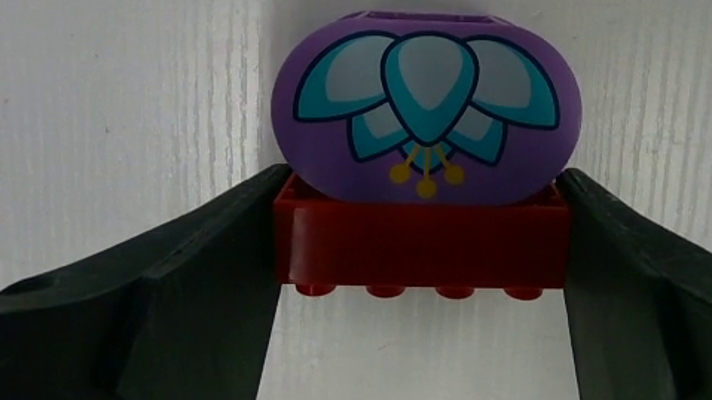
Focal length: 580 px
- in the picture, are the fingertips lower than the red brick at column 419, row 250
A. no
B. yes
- A
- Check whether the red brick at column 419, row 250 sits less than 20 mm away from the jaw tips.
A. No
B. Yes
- A
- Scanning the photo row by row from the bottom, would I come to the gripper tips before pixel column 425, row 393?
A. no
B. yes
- A
